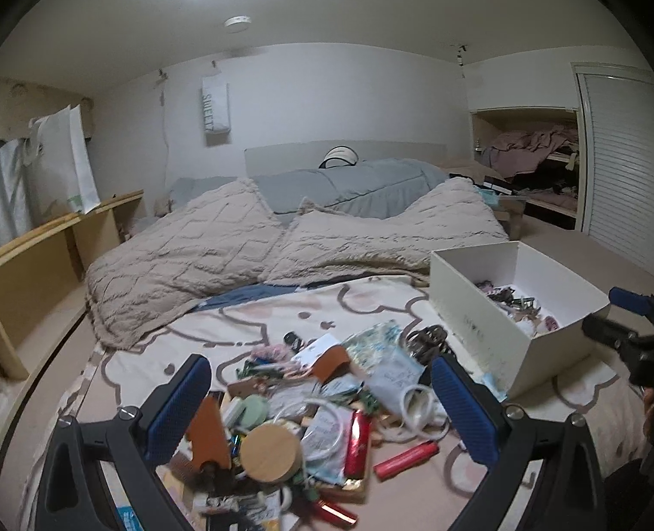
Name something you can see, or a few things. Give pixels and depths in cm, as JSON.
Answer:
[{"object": "clutter", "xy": [304, 398], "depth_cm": 29.2}]

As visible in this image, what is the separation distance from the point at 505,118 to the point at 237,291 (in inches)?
71.01

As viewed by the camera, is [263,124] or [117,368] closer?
[117,368]

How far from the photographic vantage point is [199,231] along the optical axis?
2.339 feet

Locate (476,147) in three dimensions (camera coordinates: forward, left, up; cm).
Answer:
(140.3, -97.6, 78.2)

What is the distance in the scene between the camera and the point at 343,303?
1.793 ft

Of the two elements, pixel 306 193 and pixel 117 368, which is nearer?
pixel 117 368

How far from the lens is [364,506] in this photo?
18.5 cm

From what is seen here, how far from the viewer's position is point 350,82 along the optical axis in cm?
114.2

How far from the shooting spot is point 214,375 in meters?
0.383

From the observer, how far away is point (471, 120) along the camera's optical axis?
4.434 ft

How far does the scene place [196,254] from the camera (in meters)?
0.658

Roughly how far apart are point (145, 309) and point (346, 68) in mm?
1389

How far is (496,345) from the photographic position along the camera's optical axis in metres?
0.304

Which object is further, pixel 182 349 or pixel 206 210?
pixel 206 210

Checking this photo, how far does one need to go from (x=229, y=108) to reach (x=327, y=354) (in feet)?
3.991

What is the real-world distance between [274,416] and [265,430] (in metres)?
0.052

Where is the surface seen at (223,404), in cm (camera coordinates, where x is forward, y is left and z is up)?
(31.0, 14.4, -19.2)
